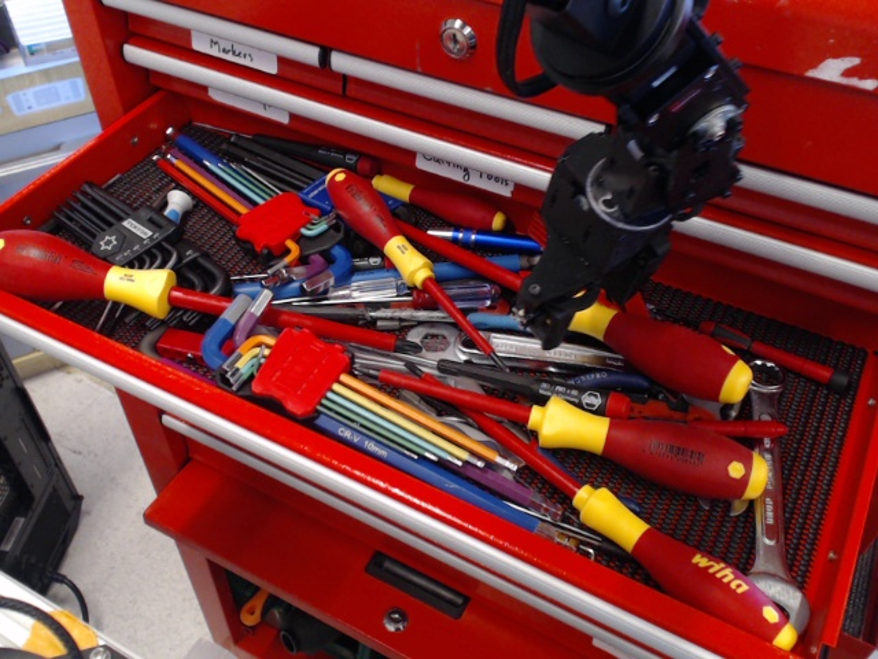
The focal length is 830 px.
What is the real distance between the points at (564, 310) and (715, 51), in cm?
16.2
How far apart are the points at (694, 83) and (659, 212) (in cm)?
9.2
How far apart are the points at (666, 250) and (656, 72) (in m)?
0.169
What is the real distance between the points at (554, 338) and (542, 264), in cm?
4.5
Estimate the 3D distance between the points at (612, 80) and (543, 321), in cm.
18.4
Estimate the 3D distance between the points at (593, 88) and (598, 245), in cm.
14.3
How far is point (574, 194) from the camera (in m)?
0.374
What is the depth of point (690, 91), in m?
0.273
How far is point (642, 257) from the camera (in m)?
0.427
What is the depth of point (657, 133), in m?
0.290
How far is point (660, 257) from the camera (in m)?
0.424
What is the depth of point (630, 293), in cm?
45.4
